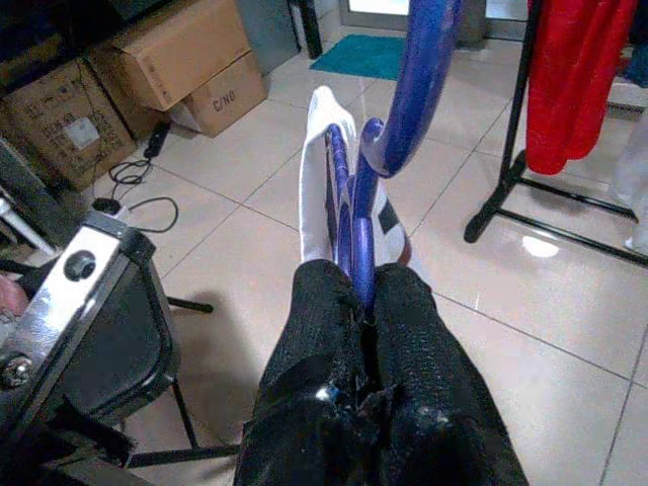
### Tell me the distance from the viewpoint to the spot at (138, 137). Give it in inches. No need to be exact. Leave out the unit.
65

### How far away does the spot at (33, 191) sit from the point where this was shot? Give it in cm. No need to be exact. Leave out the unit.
126

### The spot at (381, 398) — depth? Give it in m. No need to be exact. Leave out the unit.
0.06

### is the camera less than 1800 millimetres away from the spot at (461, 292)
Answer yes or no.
yes

